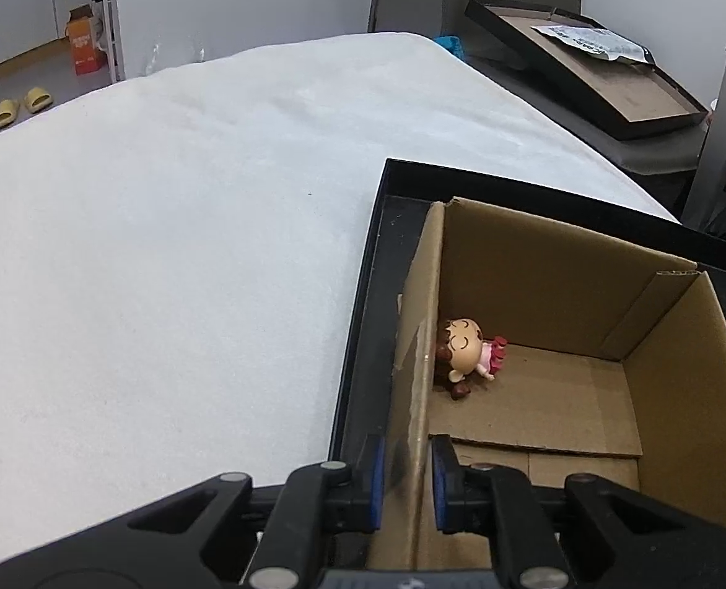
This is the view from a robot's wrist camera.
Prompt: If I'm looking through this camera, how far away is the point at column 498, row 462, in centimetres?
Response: 21.0 centimetres.

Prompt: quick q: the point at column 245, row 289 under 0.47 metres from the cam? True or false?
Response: True.

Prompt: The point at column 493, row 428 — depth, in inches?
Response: 8.6 inches.

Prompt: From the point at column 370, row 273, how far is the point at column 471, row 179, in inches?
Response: 4.5 inches.

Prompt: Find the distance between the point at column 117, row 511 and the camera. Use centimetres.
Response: 18.4 centimetres.

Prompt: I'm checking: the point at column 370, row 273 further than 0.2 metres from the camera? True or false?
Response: True.

